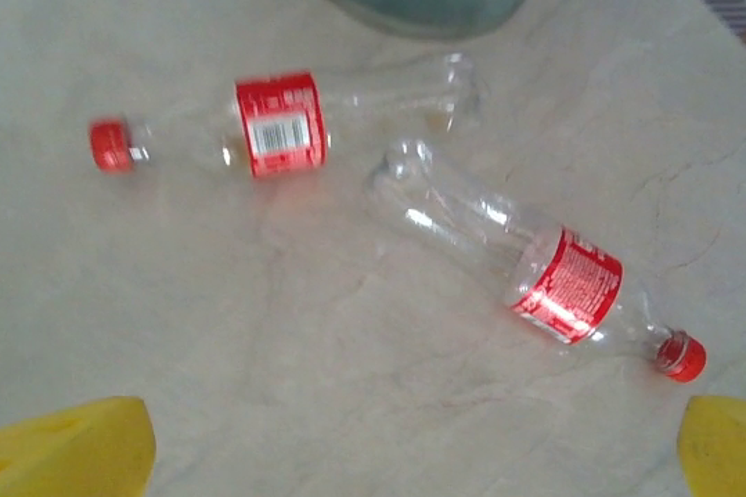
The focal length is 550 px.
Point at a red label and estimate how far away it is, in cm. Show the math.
Position in the image: (283, 121)
Edges: (273, 78), (291, 170)
Size in the image = √((291 − 273)² + (170 − 78)²) = 94 px
Actual size ≈ 5.5 cm
Distance = focal length × actual size / size in the image = 550 × 5.5 / 94 = 32.2 cm
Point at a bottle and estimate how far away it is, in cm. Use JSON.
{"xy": [552, 277], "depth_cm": 31.4}
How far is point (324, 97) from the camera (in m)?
0.391
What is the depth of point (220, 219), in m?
0.343
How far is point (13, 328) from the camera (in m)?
0.295
